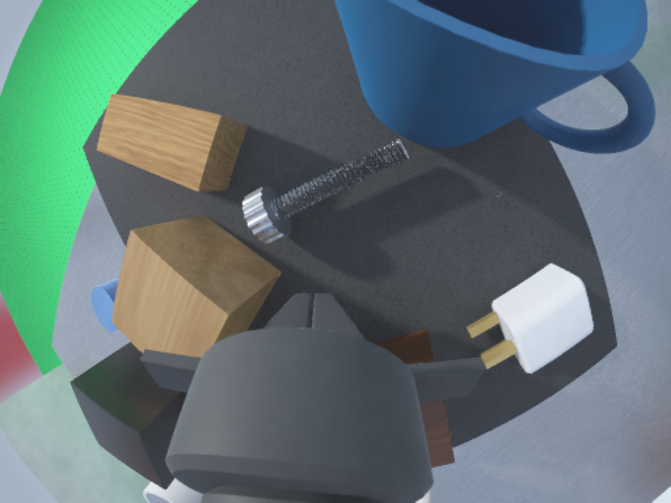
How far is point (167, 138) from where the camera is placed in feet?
0.429

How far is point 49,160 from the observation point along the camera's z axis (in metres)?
1.376

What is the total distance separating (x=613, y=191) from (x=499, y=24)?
0.404ft

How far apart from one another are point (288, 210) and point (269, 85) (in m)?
0.077

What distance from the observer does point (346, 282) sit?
0.161 m

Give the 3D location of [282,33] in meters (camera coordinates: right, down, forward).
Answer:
(-0.032, -0.130, 0.135)

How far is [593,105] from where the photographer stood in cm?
11.1

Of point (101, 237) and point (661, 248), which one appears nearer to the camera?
point (661, 248)

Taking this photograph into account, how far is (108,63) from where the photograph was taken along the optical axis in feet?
3.688

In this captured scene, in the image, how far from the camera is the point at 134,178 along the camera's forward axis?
0.570 feet

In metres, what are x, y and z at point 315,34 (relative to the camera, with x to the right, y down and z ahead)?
(-0.012, -0.124, 0.133)

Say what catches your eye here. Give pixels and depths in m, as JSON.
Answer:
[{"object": "cylinder", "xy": [105, 303], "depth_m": 0.176}, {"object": "block", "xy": [172, 140], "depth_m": 0.131}, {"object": "bolt", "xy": [274, 211], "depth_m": 0.139}, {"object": "box", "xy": [130, 413], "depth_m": 0.103}, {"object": "mug", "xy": [493, 71], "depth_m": 0.041}, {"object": "plug", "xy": [537, 318], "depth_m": 0.110}]

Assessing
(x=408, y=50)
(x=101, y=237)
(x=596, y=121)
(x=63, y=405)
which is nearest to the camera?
(x=408, y=50)

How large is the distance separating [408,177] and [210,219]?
0.393ft

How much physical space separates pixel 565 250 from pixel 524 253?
0.030 m

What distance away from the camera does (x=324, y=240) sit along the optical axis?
15.8 cm

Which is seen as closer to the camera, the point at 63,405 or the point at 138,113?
the point at 138,113

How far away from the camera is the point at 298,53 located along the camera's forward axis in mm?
137
